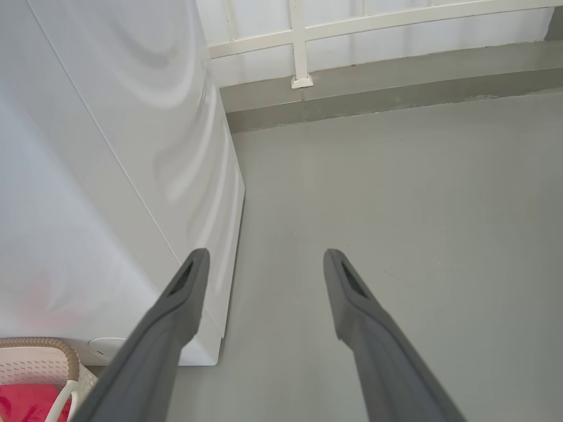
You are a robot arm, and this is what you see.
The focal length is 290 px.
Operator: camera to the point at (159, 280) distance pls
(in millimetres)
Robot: 273 millimetres, roughly.
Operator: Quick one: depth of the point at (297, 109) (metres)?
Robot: It's 0.918 metres away.
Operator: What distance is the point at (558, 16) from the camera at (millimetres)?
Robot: The camera is 971 millimetres from the point at (558, 16).
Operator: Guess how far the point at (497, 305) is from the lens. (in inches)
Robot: The camera is 17.6 inches from the point at (497, 305).
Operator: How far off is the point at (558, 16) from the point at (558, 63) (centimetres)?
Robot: Around 27.8 centimetres.
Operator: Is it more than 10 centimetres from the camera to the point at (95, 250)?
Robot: Yes.
